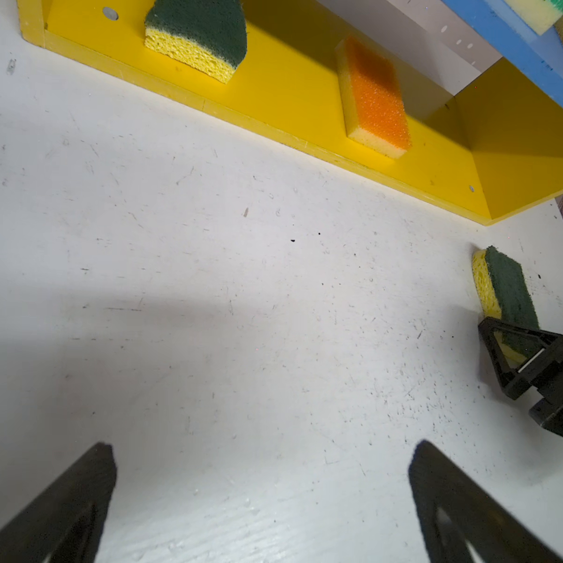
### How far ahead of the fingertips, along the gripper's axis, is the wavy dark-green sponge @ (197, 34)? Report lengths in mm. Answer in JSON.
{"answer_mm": 201}

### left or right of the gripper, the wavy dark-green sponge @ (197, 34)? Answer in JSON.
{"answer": "left"}

